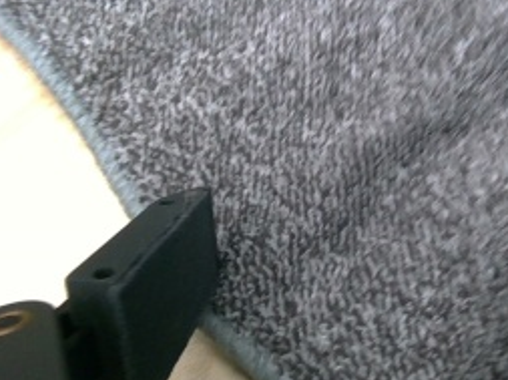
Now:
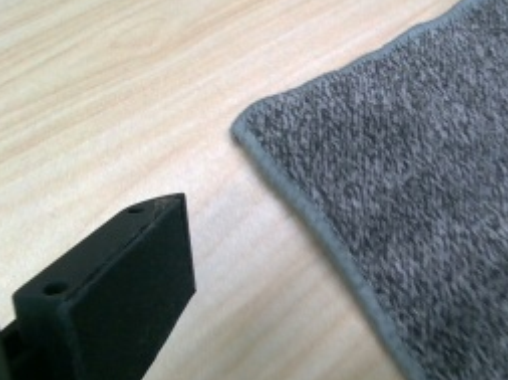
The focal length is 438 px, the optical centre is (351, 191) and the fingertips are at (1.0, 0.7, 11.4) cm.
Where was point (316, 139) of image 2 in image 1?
out of view
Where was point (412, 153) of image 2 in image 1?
out of view
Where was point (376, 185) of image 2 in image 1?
[115, 25]
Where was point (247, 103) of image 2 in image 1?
out of view
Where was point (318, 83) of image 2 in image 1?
out of view
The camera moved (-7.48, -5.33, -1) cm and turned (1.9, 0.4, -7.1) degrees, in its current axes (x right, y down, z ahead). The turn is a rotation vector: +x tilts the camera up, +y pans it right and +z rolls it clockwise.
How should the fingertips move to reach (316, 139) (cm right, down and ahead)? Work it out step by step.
Match in image 1: out of view, so can't triangulate
Depth ≈ 14.8 cm
Right of the camera = (x - centre x) * depth / focal length = (316 - 351) * 14.8 / 438 = -1.2 cm
Down from the camera = (y - centre y) * depth / focal length = (139 - 191) * 14.8 / 438 = -1.8 cm
Offset = (right, down, depth) - fingertips = (-1.2, -1.8, 14.8) - (1.0, 0.7, 11.4) = (-2.2, -2.5, 3.4) cm
Would closing now pinch that exact spot? no
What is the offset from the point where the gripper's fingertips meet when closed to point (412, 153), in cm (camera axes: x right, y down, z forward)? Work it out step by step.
Match in image 1: out of view, so can't triangulate
Depth ≈ 15.0 cm
Right of the camera = (x - centre x) * depth / focal length = (412 - 351) * 15.0 / 438 = 2.1 cm
Down from the camera = (y - centre y) * depth / focal length = (153 - 191) * 15.0 / 438 = -1.3 cm
Offset = (right, down, depth) - fingertips = (2.1, -1.3, 15.0) - (1.0, 0.7, 11.4) = (1.1, -2.0, 3.6) cm
Would closing now pinch that exact spot? no
